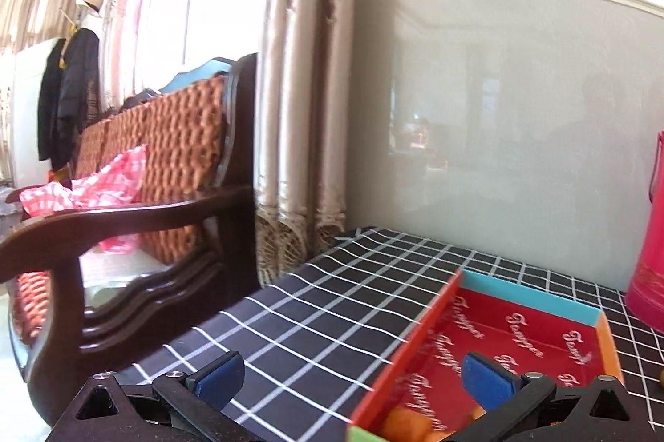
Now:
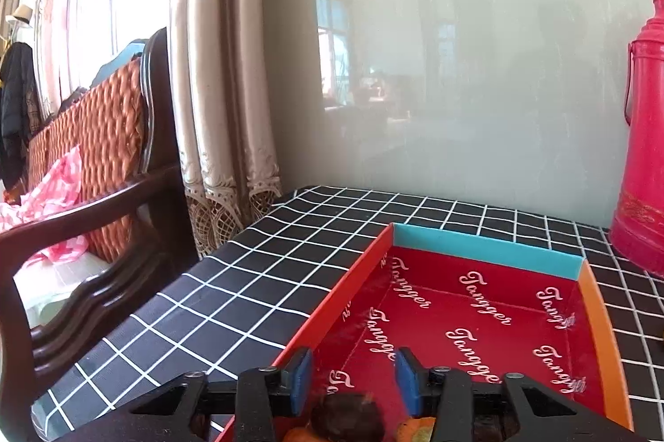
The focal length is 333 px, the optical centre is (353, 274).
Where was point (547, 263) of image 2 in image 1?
[573, 312]
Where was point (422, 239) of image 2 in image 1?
[481, 284]
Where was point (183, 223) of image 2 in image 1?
[246, 240]
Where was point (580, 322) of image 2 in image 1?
[595, 360]
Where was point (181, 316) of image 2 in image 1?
[273, 321]
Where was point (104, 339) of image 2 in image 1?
[196, 329]
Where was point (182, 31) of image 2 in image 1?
[276, 64]
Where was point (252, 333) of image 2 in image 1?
[344, 342]
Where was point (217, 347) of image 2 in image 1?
[312, 348]
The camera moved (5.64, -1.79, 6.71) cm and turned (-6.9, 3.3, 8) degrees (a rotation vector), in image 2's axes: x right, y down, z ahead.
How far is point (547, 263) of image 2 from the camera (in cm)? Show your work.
In image 1: (573, 312)
Lens distortion: too large to triangulate
Depth by eye ≈ 22.6 cm
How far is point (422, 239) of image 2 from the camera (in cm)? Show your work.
In image 1: (481, 284)
Lens distortion: too large to triangulate
Depth by eye ≈ 26.3 cm
